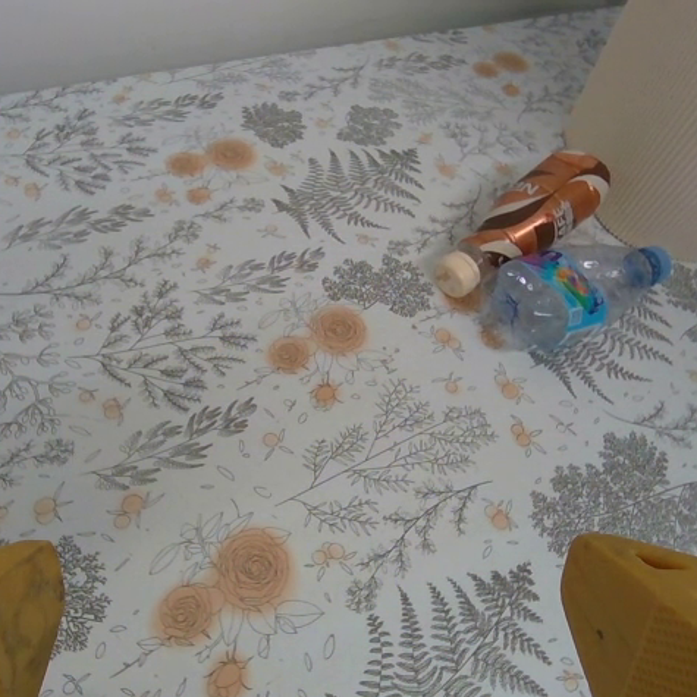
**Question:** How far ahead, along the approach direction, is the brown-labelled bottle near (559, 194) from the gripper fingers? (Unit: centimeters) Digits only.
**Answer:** 37.9

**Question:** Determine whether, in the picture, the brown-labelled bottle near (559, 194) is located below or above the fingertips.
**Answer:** Above

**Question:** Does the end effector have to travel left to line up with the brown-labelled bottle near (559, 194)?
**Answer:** No

